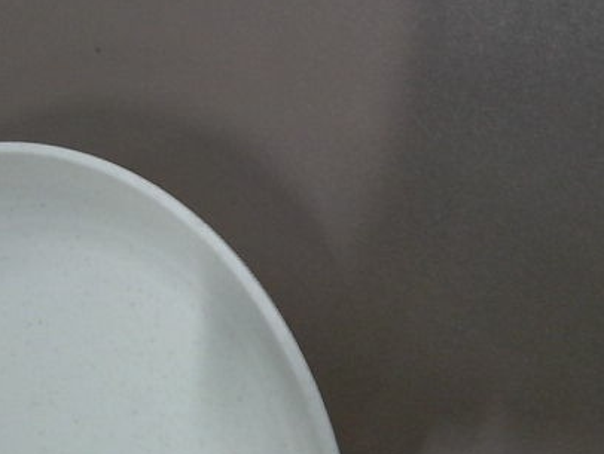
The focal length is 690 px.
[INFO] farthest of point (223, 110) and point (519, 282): Point (223, 110)
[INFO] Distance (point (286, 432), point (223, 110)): 104 millimetres
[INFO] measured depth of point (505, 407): 196 millimetres
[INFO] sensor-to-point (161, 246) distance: 194 millimetres
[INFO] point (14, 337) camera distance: 211 millimetres
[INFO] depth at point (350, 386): 209 millimetres
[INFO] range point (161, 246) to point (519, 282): 101 millimetres
